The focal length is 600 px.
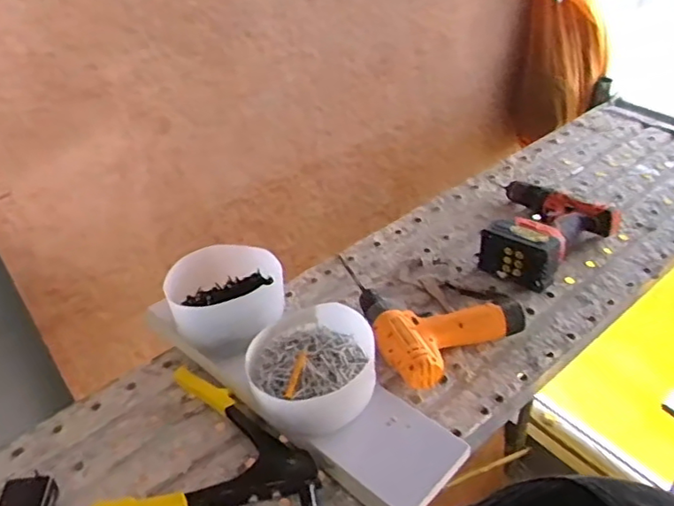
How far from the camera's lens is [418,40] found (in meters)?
1.23

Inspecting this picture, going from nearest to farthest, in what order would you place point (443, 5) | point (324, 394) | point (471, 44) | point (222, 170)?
1. point (324, 394)
2. point (222, 170)
3. point (443, 5)
4. point (471, 44)

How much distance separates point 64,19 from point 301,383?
0.58 meters

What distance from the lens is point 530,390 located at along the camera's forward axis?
2.541 feet

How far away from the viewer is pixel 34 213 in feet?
2.82

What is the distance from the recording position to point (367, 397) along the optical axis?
0.69 metres

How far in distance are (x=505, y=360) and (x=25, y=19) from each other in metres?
0.78

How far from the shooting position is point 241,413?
74.1 centimetres

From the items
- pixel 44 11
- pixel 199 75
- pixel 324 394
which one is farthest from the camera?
pixel 199 75

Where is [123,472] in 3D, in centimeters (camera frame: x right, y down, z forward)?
(-25.3, 26.0, 70.8)

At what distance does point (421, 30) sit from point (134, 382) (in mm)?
867

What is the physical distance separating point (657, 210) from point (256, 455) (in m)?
0.77

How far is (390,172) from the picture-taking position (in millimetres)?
1340

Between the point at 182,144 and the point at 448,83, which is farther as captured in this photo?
the point at 448,83

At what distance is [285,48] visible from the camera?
3.389 ft

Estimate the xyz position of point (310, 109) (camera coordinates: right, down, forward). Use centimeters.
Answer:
(-4.9, -26.9, 112.1)

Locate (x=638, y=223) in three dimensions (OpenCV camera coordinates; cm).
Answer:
(50.5, -5.0, 100.4)

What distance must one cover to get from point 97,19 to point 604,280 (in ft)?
2.72

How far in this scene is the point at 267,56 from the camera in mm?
1017

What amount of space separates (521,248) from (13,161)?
0.74 metres

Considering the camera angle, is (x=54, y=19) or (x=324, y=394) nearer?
(x=324, y=394)

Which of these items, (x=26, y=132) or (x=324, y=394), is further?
(x=26, y=132)

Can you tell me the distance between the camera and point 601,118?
4.393ft
